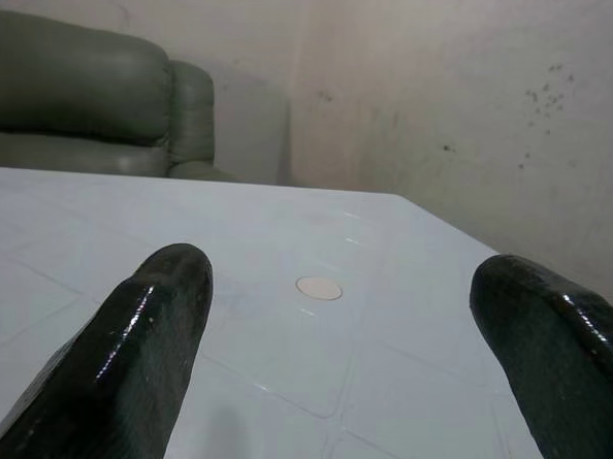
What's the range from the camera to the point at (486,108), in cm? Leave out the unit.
88.6
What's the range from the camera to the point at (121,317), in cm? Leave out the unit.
6.6
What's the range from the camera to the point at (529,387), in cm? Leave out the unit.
7.8
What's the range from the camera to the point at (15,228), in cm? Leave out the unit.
42.9
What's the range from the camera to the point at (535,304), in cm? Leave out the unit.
7.6
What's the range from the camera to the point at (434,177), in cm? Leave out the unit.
100.1
